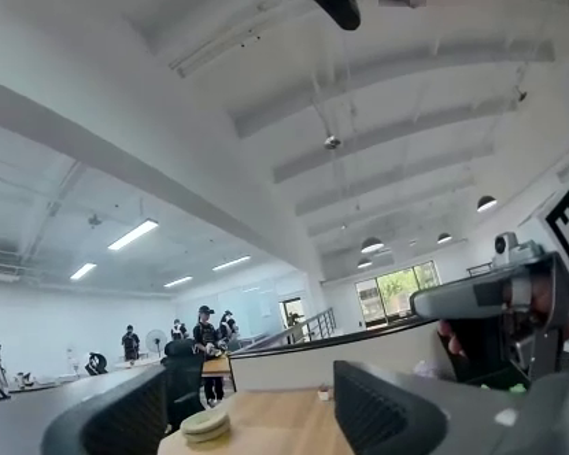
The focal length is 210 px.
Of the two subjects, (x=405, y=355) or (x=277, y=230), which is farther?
(x=277, y=230)

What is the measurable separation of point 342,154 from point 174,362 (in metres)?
4.206

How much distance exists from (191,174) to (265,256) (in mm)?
5143

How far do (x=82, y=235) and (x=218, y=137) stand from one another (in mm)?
3922

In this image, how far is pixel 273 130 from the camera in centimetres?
324.6

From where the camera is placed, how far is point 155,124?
123.0 cm

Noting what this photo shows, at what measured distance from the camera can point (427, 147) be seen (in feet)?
14.415

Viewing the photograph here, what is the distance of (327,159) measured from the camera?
399.6cm

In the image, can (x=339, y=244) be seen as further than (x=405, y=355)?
Yes

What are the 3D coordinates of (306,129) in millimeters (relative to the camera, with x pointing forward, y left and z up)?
(3408, -378, 1629)

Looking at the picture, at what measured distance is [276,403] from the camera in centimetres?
87.9

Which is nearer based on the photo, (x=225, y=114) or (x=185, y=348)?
(x=185, y=348)

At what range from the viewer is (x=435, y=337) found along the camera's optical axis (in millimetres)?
937

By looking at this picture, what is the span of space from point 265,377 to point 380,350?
75.4cm

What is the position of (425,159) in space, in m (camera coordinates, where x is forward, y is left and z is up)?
(4.851, -3.553, 1.813)

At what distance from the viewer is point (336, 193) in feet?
17.571

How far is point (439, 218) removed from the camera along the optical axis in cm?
679.3
